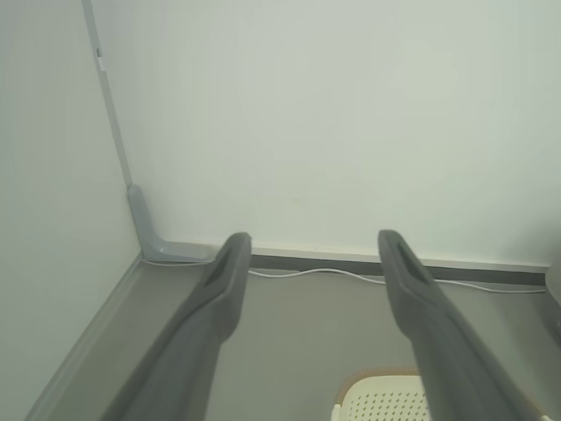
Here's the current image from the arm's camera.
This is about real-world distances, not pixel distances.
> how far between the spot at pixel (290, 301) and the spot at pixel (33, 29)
Best guess: 66.9 centimetres.
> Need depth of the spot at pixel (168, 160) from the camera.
The depth is 73.8 centimetres.
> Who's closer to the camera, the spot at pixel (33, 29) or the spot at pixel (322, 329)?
The spot at pixel (33, 29) is in front.
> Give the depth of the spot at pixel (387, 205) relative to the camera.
Close to 73.3 centimetres.
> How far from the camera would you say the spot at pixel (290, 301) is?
That's 77.1 centimetres.
